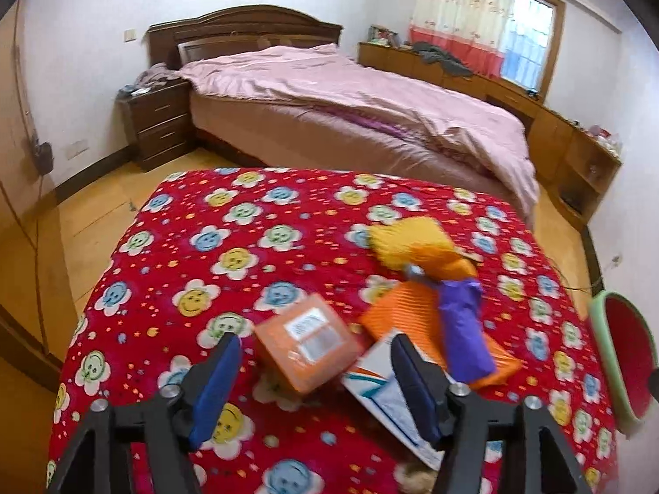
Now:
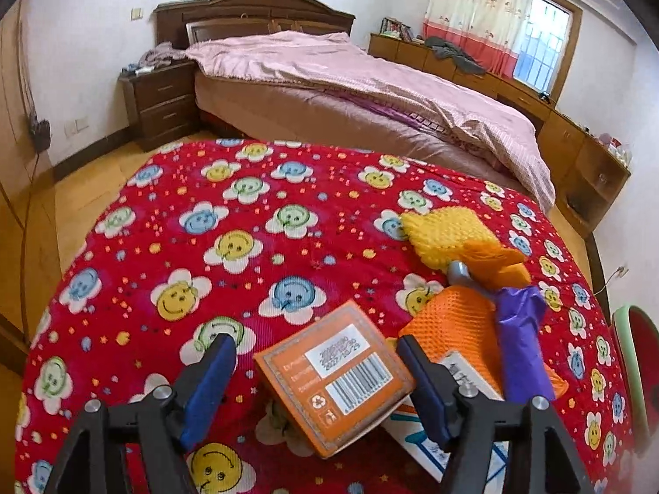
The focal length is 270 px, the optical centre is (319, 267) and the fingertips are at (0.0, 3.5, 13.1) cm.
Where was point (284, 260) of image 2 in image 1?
[274, 269]
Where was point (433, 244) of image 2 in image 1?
[391, 250]
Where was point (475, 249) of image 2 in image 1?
[418, 252]
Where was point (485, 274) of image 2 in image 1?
[430, 271]
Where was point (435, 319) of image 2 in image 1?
[387, 307]
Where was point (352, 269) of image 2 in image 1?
[326, 273]
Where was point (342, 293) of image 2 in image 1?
[318, 291]
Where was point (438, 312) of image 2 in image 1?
[389, 302]
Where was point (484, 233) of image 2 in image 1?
[436, 237]
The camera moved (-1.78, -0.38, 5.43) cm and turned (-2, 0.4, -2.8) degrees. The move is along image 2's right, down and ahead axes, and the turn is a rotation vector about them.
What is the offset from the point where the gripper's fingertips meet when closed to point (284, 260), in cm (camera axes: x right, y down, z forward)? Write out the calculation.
In image 1: (274, 269)
Lens distortion: small
Without the rotation = (274, 269) rotated by (2, -0.4, 2.8) degrees = (272, 257)
Disparity in x = 272 - 284 = -12 px
Pixels from centre = 272 - 319 = -47 px
Depth = (focal length * move right - pixels from centre * move ahead) / disparity = (270 * (-1.78) - (-47) * 5.43) / (-12) = (-480.6 - (-255.21)) / (-12) = -225.39 / (-12) = 18.8 cm
Right of the camera = (x - centre x) * depth / focal length = (284 - 319) * 18.8 / 270 = -2.4 cm
Down from the camera = (y - centre y) * depth / focal length = (260 - 267) * 18.8 / 270 = -0.5 cm
From the fingertips = (right, down, depth) - fingertips = (-2.4, -0.5, 18.8) - (0.0, 3.5, 13.1) = (-2.4, -4.0, 5.7) cm
Would closing now pinch that exact spot? no
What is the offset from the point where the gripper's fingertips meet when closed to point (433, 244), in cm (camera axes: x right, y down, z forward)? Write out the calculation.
In image 1: (391, 250)
Lens distortion: too large to triangulate
Depth by eye: about 18.5 cm
Right of the camera: about 8.4 cm
Down from the camera: about -1.7 cm
From the fingertips = (right, down, depth) - fingertips = (8.4, -1.7, 18.5) - (0.0, 3.5, 13.1) = (8.4, -5.2, 5.4) cm
Would closing now pinch that exact spot? no
